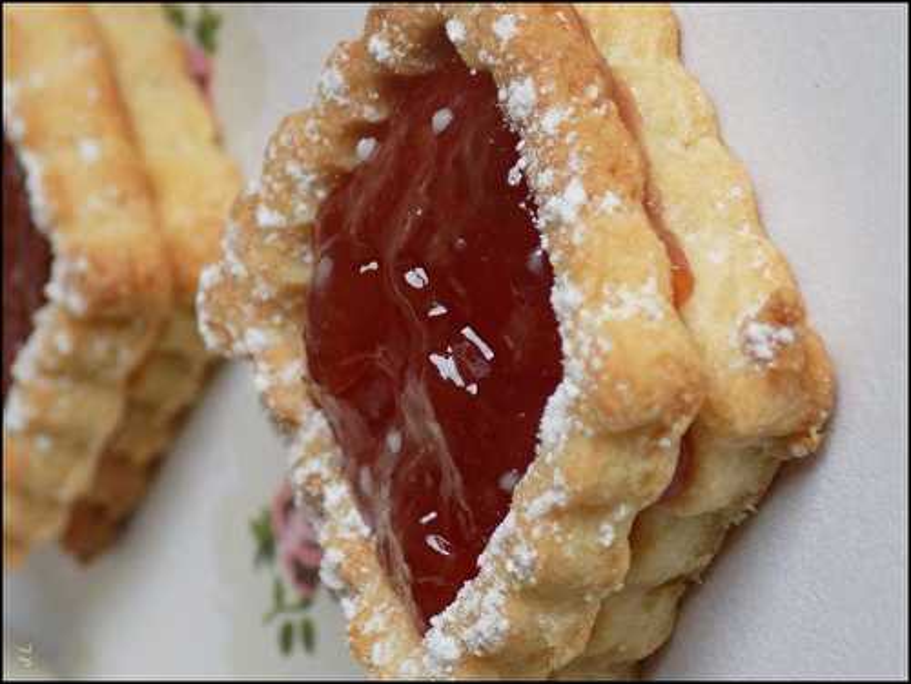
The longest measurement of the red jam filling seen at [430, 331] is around 38 mm.
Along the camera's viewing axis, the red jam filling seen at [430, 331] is 159 mm out.
